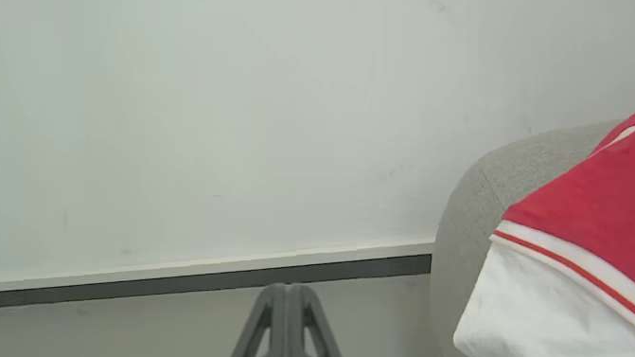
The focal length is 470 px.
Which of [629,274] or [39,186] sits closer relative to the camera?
[629,274]

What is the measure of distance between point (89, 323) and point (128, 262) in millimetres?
139

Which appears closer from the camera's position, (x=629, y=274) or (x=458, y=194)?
(x=629, y=274)

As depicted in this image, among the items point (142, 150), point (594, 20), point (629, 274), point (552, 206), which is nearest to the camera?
point (629, 274)

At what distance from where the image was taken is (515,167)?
425 mm

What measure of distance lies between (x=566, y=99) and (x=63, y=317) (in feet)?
3.068

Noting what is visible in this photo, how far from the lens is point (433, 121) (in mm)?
707

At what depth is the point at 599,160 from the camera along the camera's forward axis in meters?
0.280

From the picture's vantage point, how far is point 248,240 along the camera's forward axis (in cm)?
80.9

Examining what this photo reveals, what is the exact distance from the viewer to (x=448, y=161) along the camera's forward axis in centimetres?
73.3

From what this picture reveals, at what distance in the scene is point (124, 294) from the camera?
87.2 cm

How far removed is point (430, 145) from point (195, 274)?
46.5 cm

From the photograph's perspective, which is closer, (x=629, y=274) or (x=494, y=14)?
(x=629, y=274)

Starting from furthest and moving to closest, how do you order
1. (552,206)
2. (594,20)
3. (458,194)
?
(594,20) → (458,194) → (552,206)

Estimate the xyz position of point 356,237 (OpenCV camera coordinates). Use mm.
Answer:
(65, 101, 798)

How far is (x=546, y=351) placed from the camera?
0.786 feet

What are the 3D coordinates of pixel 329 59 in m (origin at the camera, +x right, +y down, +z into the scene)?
(0.015, -0.160, 0.677)

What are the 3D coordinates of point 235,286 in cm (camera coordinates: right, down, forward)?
(-15.9, 20.3, 85.4)

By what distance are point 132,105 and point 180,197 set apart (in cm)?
16.1

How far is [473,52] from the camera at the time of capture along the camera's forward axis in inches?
26.21

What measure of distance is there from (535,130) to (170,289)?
0.679 metres

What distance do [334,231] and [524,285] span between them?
52.4cm

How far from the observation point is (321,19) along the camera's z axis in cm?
65.8
